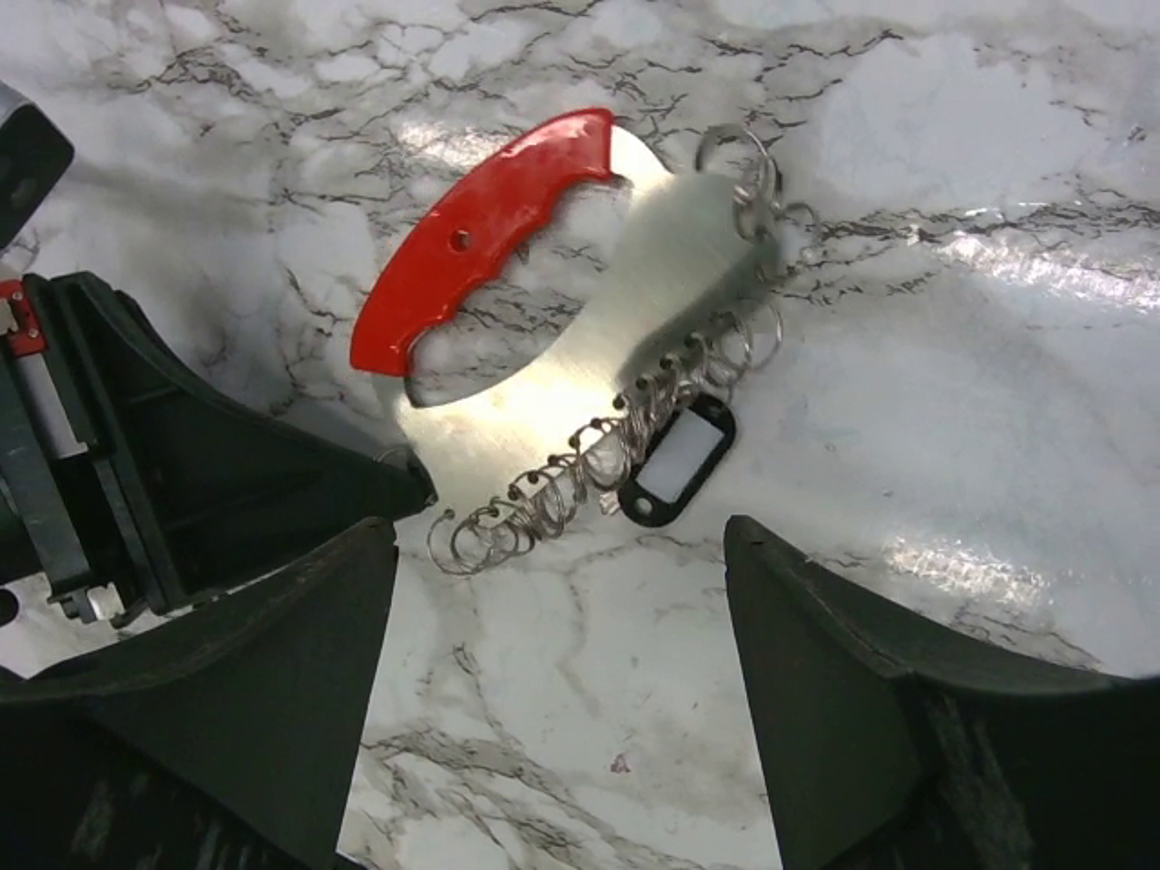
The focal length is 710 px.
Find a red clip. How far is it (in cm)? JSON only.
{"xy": [26, 339], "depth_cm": 18.5}
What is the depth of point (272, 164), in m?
0.250
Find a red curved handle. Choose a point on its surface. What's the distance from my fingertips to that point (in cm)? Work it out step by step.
Where the fingertips would meet: pixel (555, 533), depth ~ 14.9 cm
Red curved handle: pixel (464, 240), depth ~ 22.8 cm
Forward = object depth - fingertip depth = 22.8 - 14.9 = 7.9 cm
Right of the fingertips ~ -3.2 cm
Down from the fingertips ~ -8.3 cm
Total distance = sqrt(forward**2 + right**2 + down**2) = sqrt(7.9**2 + (-3.2)**2 + (-8.3)**2) = 11.9 cm
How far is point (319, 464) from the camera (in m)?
0.234
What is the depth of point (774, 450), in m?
0.215
